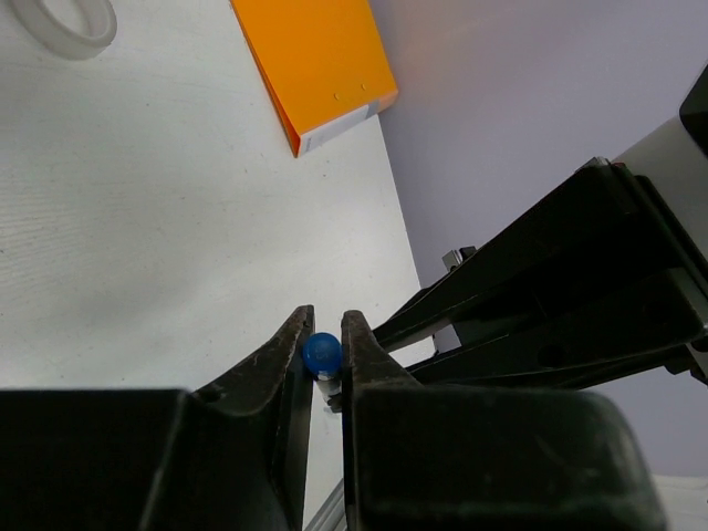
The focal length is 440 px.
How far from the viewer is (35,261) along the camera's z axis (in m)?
0.23

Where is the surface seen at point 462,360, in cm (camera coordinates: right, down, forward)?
(4.1, 3.2, 15.2)

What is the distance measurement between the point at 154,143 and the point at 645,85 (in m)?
0.59

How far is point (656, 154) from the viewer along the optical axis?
0.14 m

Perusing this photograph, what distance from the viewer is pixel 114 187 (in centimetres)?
27.3

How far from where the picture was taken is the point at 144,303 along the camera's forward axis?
0.28 m

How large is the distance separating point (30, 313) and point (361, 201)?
1.292 ft

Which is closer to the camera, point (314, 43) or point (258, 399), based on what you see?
point (258, 399)

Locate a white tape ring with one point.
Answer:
[70,50]

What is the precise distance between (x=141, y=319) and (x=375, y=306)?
12.56 inches

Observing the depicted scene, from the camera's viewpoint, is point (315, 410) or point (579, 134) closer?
point (315, 410)

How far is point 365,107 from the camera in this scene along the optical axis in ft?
1.86

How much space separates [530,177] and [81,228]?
1.909 ft

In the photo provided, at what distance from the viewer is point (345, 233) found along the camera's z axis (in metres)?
0.51

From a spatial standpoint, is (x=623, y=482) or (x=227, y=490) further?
(x=227, y=490)

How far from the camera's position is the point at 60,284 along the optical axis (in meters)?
0.24

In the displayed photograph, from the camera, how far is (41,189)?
0.24m

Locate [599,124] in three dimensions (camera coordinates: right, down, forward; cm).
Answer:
(34.2, -19.6, 58.0)
